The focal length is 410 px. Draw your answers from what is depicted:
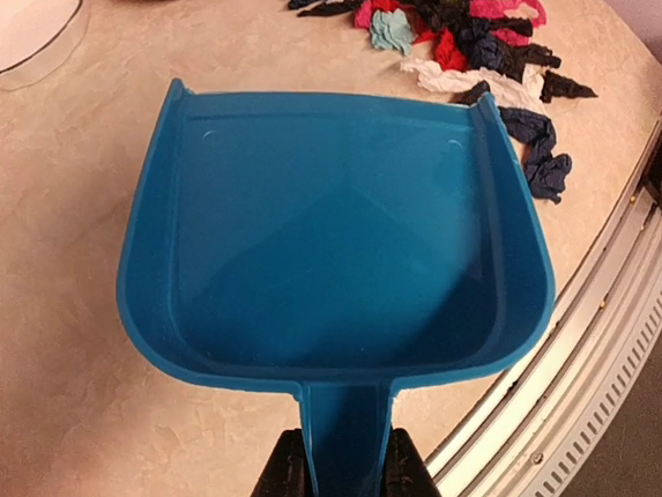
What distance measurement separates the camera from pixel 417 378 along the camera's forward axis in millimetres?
84

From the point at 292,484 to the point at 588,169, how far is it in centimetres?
39.5

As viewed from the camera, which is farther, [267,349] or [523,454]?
[523,454]

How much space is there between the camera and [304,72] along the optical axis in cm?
31.5

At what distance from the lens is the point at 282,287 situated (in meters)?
0.118

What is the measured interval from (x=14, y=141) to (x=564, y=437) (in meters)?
0.533

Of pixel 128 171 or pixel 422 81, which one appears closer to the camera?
pixel 128 171

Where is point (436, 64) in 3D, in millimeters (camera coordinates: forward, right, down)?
(307, 87, -152)

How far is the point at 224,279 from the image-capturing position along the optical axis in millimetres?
118

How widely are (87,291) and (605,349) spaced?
16.96 inches

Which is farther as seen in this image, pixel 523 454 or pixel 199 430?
pixel 523 454

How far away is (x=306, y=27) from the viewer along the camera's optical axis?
0.325m

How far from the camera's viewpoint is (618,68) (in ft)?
1.262

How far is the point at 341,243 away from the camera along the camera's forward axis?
12.4 centimetres

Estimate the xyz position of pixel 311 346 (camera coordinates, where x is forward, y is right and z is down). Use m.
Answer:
(0.112, -0.006, 0.027)

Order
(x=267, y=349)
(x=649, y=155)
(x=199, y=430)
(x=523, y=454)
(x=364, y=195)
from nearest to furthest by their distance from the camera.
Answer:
(x=267, y=349)
(x=364, y=195)
(x=199, y=430)
(x=523, y=454)
(x=649, y=155)

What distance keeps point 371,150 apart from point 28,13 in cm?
40.6

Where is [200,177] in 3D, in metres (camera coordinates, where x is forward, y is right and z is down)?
(0.131, -0.044, -0.024)

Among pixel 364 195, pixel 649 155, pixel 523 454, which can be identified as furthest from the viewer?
pixel 649 155

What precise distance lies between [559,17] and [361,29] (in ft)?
0.875

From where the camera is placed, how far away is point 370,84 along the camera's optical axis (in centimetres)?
32.1

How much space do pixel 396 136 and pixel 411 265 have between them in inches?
1.87

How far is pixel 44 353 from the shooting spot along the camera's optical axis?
0.803 feet
